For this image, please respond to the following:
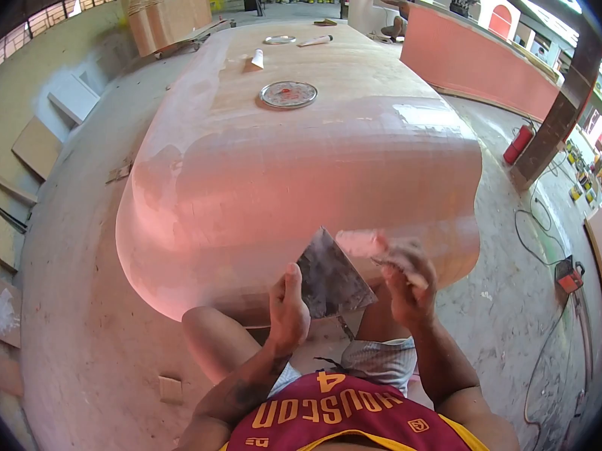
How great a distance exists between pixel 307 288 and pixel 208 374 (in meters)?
0.30

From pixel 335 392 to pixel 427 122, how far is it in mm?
661

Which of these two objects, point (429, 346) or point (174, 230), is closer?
point (429, 346)

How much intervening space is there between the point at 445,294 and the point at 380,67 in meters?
0.99

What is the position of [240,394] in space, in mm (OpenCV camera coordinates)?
(-93, 263, 278)

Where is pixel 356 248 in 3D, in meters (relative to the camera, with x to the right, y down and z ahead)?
(0.060, 0.025, 0.245)

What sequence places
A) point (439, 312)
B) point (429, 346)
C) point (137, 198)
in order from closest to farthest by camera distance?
point (429, 346) → point (137, 198) → point (439, 312)

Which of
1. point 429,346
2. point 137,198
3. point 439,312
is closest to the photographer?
point 429,346

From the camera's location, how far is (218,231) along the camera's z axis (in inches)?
19.60

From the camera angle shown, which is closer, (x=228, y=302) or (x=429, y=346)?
(x=429, y=346)

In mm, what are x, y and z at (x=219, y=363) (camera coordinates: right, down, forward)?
(-159, 272, 375)

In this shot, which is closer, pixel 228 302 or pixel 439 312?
pixel 228 302

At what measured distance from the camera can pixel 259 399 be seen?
28.9 centimetres

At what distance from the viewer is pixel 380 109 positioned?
0.52 m

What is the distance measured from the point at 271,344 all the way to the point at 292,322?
0.05 metres

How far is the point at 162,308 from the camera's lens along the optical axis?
50.7 centimetres

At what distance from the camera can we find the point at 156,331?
76.0cm

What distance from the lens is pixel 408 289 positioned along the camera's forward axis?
0.842ft

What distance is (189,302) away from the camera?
489 millimetres

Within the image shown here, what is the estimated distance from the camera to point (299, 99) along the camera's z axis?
52.8cm

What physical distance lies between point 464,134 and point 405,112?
0.19 metres

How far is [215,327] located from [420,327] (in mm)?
367

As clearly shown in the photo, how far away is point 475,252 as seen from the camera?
56.5cm
